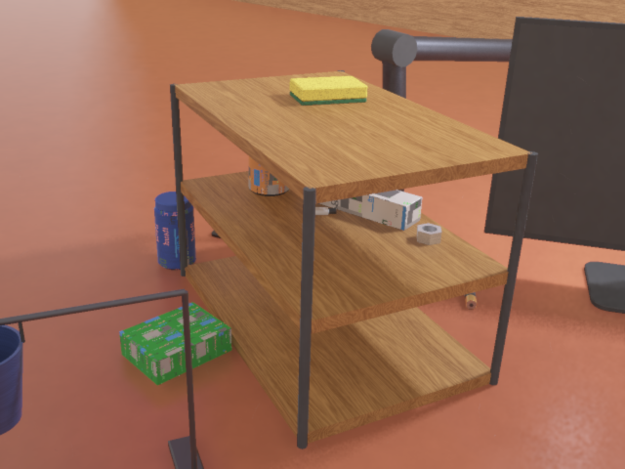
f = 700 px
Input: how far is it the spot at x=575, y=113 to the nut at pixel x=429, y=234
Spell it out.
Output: Three hundred sixty-three millimetres.
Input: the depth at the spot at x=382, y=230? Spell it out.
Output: One thousand millimetres.
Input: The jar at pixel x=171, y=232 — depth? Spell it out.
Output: One thousand two hundred two millimetres.
